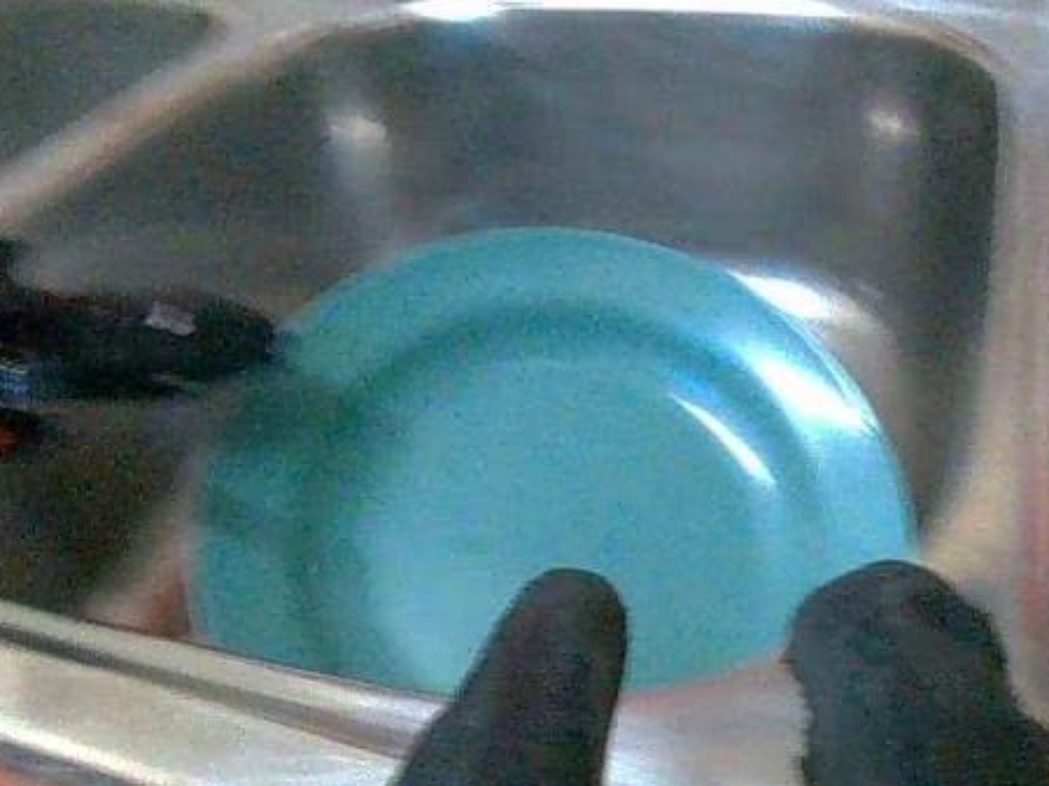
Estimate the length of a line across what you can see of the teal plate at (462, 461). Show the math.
Real span ≈ 21.9 cm
Edges: (204, 471), (886, 447)
Apparent span = √((886 - 204)² + (471 - 447)²) = 682 px
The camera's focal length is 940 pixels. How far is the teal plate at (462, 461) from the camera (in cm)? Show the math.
Depth = focal length · real span / apparent span = 940 · 21.9 / 682 = 30.2 cm
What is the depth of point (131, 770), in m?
0.16
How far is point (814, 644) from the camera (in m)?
0.09
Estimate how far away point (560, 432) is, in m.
0.33
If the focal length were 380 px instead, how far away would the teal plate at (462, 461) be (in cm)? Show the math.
Depth = focal length · real span / apparent span = 380 · 21.9 / 682 = 12.2 cm
